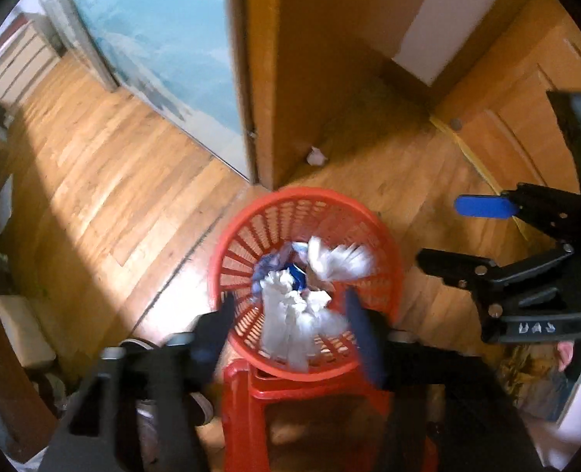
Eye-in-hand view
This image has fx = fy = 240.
[request] Tell me how far into the scene the small crumpled paper at [316, 155] sits, measured from the camera.
Options: 36 centimetres | 88 centimetres | 23 centimetres | 56 centimetres
[reply] 56 centimetres
[request] how far away is the red plastic stool at [238, 419] from the camera in this shot
Options: 206 centimetres | 55 centimetres | 28 centimetres | 106 centimetres
[reply] 28 centimetres
[request] depth from camera for the brown wooden door at [328, 85]
Options: 57 centimetres | 36 centimetres
[reply] 36 centimetres
[request] Less than 50 centimetres from the camera: is that where the surface at [440, 138] is?
Options: Yes | No
[reply] No
[request] Is the red slatted waste basket at [251, 228] nearer the camera than the surface at [227, 63], or is it the reverse?
Options: the red slatted waste basket at [251, 228] | the surface at [227, 63]
[reply] the surface at [227, 63]
